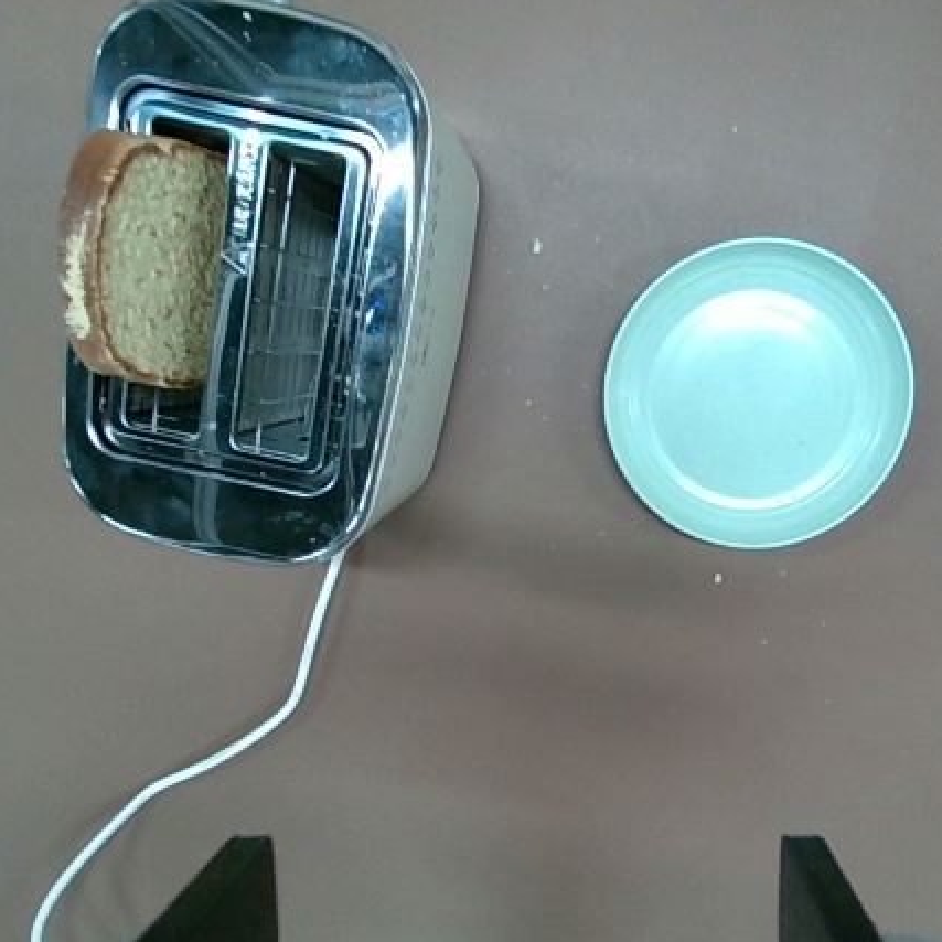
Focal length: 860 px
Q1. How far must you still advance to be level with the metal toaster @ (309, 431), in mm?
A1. 248 mm forward.

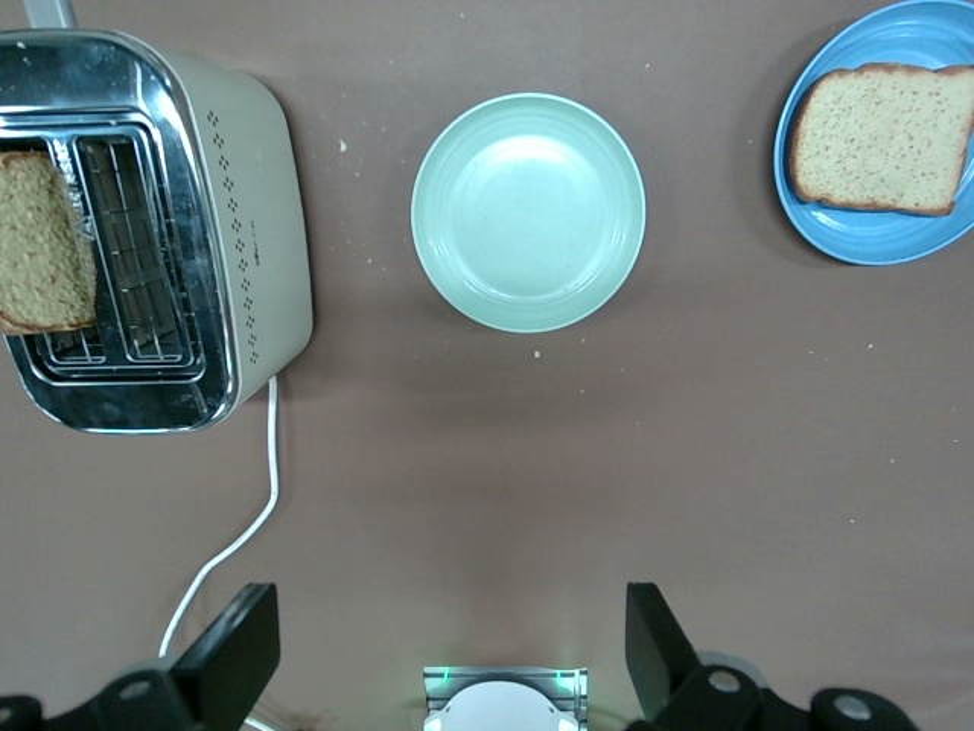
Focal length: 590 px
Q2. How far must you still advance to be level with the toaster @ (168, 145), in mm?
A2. 196 mm forward.

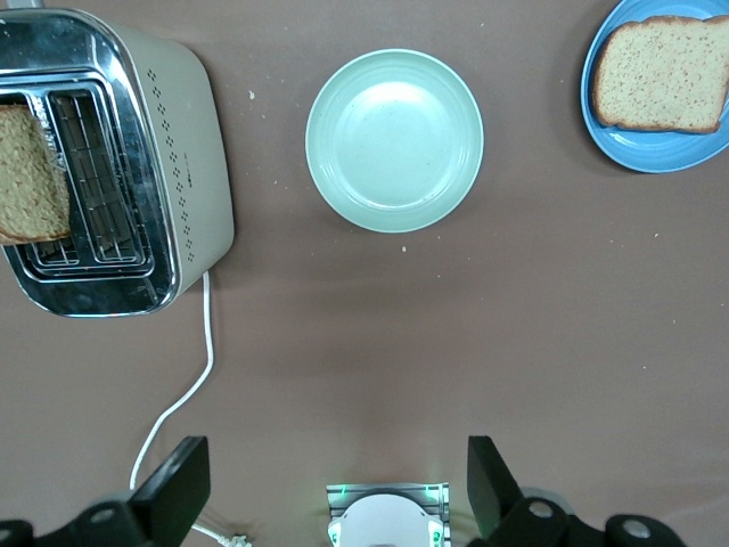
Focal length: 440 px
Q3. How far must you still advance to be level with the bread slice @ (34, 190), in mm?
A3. 210 mm forward.

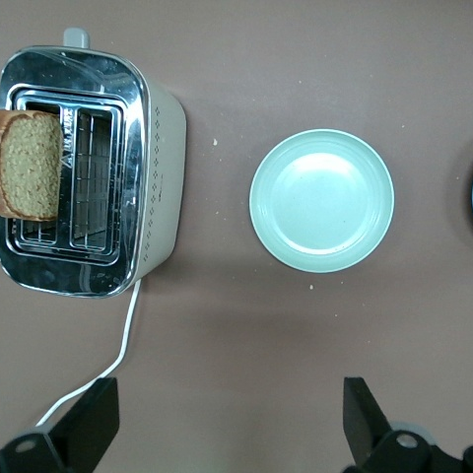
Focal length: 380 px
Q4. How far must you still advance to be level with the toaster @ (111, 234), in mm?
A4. 231 mm forward.

